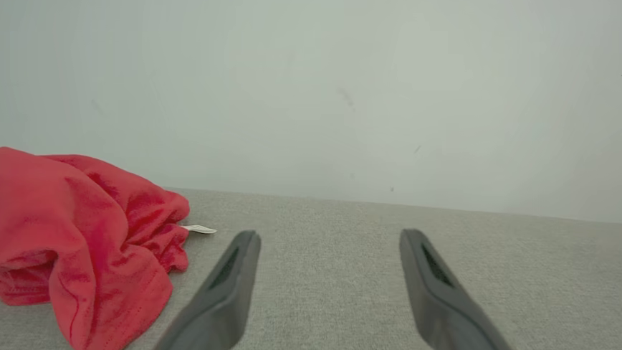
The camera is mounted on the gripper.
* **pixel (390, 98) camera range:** 63.6 centimeters
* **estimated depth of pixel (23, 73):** 56.4 centimeters
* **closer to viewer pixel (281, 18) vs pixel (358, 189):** pixel (281, 18)
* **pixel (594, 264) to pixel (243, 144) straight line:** 52.9 centimeters
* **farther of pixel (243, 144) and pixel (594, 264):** pixel (243, 144)
